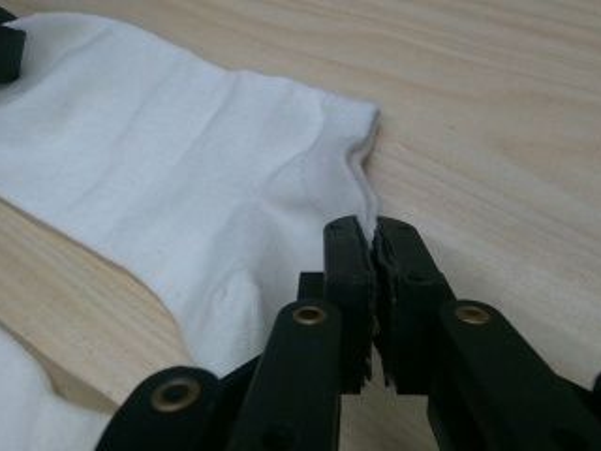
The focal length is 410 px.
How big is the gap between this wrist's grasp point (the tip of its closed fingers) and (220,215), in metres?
0.040

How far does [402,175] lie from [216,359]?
0.077 meters

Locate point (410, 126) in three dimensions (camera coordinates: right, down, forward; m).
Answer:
(0.037, -0.033, 0.134)

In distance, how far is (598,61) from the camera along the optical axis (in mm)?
130

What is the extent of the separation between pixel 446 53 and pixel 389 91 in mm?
26

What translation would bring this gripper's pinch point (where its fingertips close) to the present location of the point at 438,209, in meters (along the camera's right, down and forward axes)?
(0.025, -0.011, 0.009)

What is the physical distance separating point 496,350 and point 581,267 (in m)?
0.066

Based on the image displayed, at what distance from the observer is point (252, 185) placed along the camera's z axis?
0.393 ft

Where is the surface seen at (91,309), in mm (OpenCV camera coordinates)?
(-64, 26, 130)

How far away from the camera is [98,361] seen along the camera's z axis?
122mm

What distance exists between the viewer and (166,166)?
5.32 inches

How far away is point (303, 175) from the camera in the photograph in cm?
11.4

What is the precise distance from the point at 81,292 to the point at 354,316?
9.7 centimetres

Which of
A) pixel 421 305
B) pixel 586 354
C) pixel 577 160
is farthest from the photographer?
pixel 577 160

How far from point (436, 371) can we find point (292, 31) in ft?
0.462

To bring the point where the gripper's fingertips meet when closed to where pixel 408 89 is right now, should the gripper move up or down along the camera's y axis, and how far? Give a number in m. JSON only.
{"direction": "up", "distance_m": 0.054}

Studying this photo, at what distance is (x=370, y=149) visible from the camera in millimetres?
127

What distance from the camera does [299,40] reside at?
15.9cm

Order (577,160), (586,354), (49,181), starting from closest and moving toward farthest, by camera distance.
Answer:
(586,354), (577,160), (49,181)

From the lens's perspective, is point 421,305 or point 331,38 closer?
point 421,305

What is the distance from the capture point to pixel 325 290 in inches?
2.98

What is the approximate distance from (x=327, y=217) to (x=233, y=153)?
0.041 metres

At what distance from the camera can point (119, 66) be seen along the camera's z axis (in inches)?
6.54

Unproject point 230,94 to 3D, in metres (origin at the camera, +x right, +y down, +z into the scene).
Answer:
(-0.025, -0.046, 0.146)

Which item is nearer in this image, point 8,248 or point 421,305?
point 421,305

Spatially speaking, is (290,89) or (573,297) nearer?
(573,297)

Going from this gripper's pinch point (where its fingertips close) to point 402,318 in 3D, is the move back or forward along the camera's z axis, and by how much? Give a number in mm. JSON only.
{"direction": "back", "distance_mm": 39}
